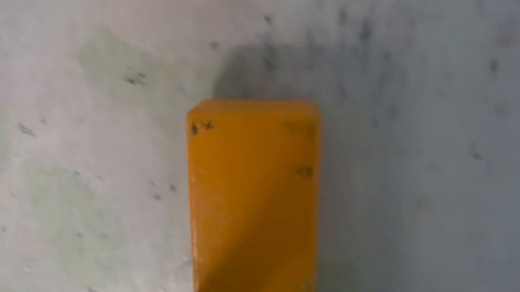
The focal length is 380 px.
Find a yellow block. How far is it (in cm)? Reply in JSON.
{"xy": [254, 141], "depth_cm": 7.5}
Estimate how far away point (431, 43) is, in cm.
8.7
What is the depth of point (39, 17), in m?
0.102
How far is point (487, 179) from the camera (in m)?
0.090
